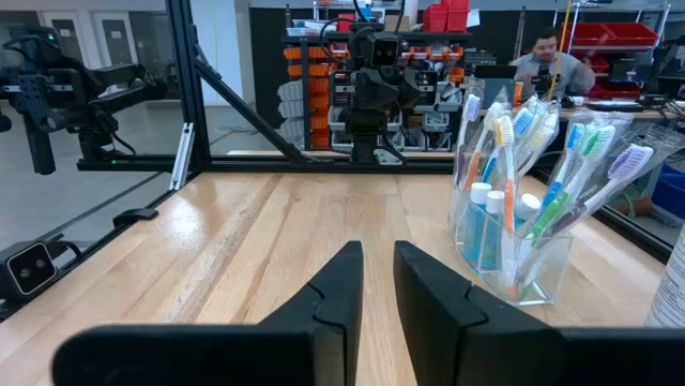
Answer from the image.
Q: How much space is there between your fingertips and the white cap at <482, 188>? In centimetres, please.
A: 32.6
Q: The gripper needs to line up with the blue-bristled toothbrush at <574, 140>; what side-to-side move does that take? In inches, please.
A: right: 8.8
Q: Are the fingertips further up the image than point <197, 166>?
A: no
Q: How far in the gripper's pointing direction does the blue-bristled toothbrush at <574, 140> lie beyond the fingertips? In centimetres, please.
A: 25.1
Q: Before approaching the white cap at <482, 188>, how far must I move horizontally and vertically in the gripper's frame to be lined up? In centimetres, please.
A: right: 14.8, down: 7.7
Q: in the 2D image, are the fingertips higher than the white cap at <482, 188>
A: no
